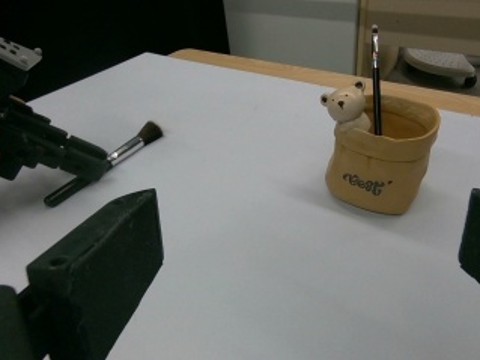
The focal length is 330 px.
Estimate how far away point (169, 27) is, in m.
1.495
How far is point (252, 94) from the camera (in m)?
0.477
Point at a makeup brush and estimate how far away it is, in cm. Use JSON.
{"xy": [149, 134], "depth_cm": 39.0}
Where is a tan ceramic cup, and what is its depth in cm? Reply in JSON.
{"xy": [378, 166], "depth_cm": 24.3}
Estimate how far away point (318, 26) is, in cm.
150.3
